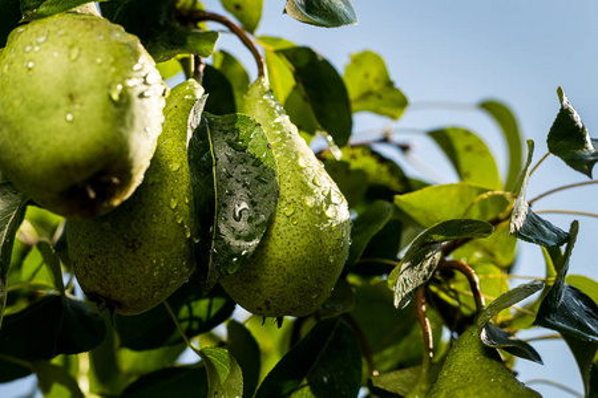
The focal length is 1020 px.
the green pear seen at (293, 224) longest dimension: 95 millimetres
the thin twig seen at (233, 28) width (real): 4 millimetres
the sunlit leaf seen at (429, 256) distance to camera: 435 millimetres
